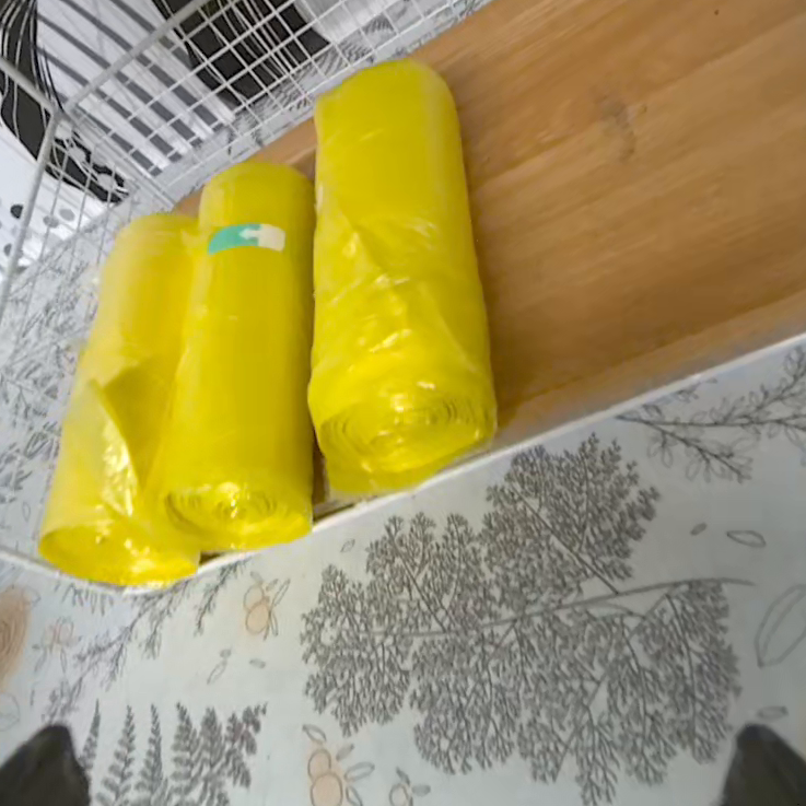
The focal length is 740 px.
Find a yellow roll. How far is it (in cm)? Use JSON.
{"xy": [401, 358], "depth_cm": 19.6}
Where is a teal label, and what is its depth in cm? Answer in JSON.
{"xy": [248, 234], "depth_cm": 26.4}
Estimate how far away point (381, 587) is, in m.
0.234
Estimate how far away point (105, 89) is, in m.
0.444
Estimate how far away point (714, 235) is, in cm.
21.1
